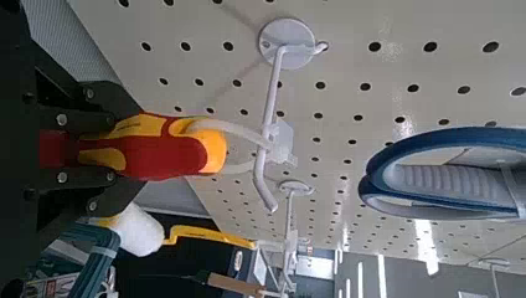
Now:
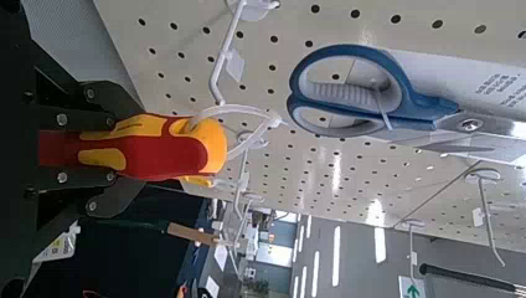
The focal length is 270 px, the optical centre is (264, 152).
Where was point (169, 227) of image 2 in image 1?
[209, 278]
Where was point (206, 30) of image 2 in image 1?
[237, 83]
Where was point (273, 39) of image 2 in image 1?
[319, 85]
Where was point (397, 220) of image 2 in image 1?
[472, 258]
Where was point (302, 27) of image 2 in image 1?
[357, 71]
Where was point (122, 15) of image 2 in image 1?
[141, 77]
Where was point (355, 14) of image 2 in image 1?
[430, 47]
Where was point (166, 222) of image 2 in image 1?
[206, 273]
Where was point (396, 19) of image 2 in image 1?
[492, 47]
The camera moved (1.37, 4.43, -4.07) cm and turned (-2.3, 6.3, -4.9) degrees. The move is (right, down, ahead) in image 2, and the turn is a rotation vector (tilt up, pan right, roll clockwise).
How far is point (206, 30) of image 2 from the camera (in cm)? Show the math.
Same point in image 1: (237, 83)
Lens distortion: small
Corrected for the turn = (237, 83) rotated by (2.3, -6.3, 4.9) degrees = (213, 67)
Shift in y = 67 - 30 = 37 px
Pixels from centre = 67 - 152 = -85 px
Depth = (focal length * move down - pixels from centre * move ahead) / shift = (270 * 4.43 - (-85) * (-4.07)) / 37 = (1196.1 - 345.95) / 37 = 850.15 / 37 = 23.0 cm
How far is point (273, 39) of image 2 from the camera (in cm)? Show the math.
Same point in image 1: (319, 85)
Lens distortion: small
Corrected for the turn = (319, 85) rotated by (2.3, -6.3, 4.9) degrees = (295, 78)
Shift in y = 78 - 39 = 39 px
Pixels from centre = 78 - 152 = -74 px
Depth = (focal length * move down - pixels from centre * move ahead) / shift = (270 * 4.43 - (-74) * (-4.07)) / 39 = (1196.1 - 301.18) / 39 = 894.92 / 39 = 22.9 cm
